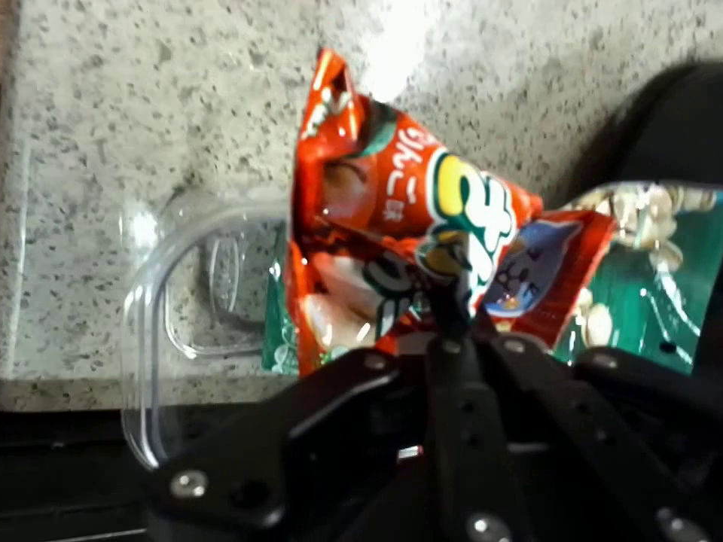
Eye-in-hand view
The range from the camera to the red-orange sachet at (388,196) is 5 inches.
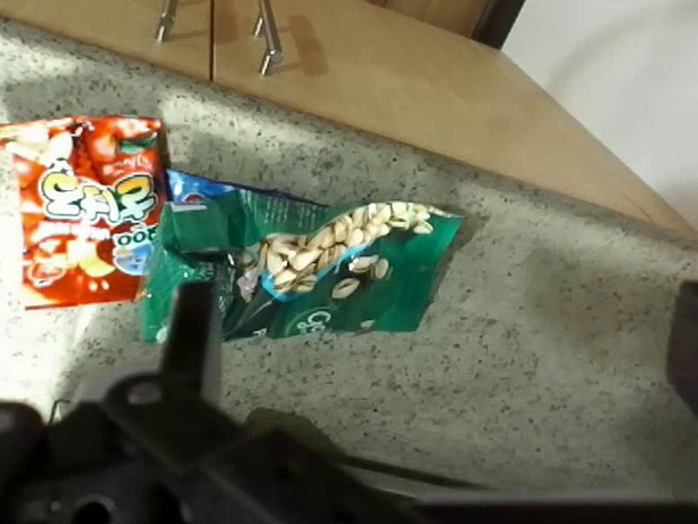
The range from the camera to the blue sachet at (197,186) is 20 inches.
